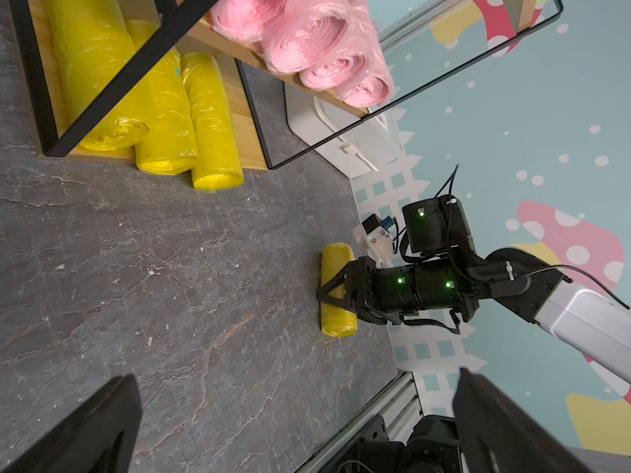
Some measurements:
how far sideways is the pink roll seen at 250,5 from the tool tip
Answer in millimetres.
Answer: Left by 23 mm.
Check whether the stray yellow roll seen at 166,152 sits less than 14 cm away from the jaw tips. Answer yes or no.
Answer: No.
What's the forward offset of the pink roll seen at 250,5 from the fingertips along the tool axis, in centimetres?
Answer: About 15.2 cm.
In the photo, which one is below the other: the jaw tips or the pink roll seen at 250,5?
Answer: The jaw tips.
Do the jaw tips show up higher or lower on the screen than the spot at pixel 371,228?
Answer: Lower.
